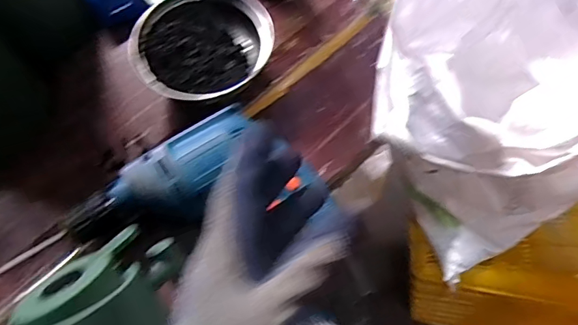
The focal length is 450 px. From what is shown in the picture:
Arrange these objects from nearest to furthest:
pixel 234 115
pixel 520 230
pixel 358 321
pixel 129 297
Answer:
pixel 129 297 < pixel 234 115 < pixel 520 230 < pixel 358 321

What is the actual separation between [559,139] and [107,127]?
0.467 meters

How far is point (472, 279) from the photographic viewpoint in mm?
606

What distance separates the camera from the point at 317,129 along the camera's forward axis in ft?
1.697

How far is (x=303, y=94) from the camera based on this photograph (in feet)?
1.788

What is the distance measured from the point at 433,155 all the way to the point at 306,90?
0.198m

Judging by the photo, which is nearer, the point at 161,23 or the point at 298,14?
the point at 161,23

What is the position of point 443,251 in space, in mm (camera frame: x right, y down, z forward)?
(209, 121, 605)

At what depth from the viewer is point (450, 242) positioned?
0.602 meters

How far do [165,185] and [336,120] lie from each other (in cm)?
21.0

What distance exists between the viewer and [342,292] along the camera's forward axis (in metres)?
1.229

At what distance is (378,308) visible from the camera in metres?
1.224

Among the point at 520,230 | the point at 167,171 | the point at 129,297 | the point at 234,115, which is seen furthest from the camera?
the point at 520,230

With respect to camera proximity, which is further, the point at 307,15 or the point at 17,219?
the point at 307,15

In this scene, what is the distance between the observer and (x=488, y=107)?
1.415 ft

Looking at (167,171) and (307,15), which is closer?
(167,171)

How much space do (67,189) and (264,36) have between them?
287 millimetres

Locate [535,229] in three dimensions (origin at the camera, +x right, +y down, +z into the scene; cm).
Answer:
(31.4, 8.5, 56.7)

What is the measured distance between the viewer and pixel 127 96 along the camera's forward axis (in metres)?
0.544

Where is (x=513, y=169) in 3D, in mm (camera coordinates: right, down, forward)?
(187, 6, 372)

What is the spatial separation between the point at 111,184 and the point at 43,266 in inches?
5.24

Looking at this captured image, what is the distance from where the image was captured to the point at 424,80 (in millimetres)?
370

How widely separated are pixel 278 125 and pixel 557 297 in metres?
0.425
